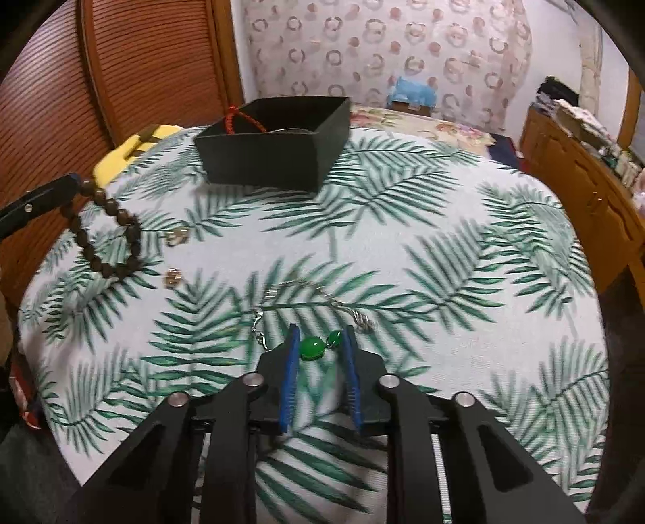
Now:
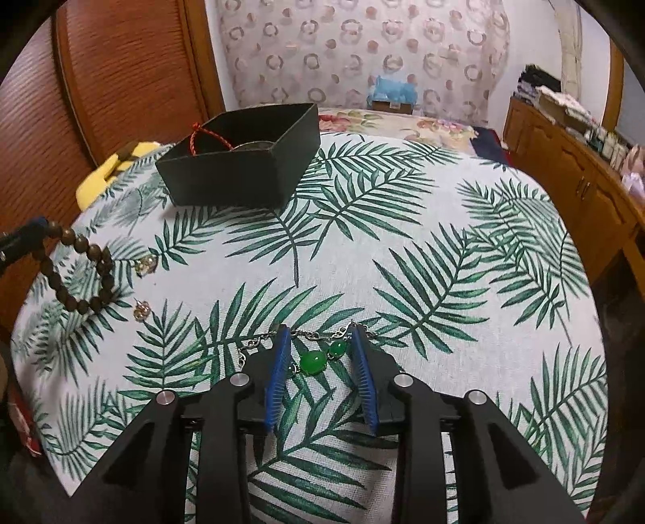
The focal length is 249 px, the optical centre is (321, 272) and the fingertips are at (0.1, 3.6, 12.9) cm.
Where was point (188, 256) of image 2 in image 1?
[223, 229]
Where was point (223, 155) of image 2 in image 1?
[264, 136]
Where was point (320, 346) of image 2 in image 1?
[357, 316]
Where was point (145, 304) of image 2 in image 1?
[176, 271]
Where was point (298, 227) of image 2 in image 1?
[334, 210]
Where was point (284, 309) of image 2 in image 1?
[323, 281]
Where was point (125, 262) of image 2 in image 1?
[153, 233]
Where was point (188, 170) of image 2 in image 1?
[225, 148]
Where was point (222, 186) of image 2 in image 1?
[259, 166]
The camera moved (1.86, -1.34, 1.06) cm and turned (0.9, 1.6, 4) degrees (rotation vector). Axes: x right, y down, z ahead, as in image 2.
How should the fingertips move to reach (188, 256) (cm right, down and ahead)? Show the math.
In image 1: (223, 229)
Lens distortion: too large to triangulate
Depth ≈ 17.7 cm
Right of the camera ≈ -10.6 cm
Down from the camera ≈ -1.2 cm
Offset = (right, down, depth) - fingertips = (-10.6, -1.2, 17.7) - (0.1, 3.6, 12.9) = (-10.7, -4.8, 4.8) cm
Between the fingers? no
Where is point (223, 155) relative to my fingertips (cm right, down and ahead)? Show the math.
In image 1: (264, 136)
Lens distortion: too large to triangulate
Depth ≈ 16.2 cm
Right of the camera ≈ -7.3 cm
Down from the camera ≈ -8.8 cm
Offset = (right, down, depth) - fingertips = (-7.3, -8.8, 16.2) - (0.1, 3.6, 12.9) = (-7.4, -12.4, 3.3) cm
Between the fingers? no
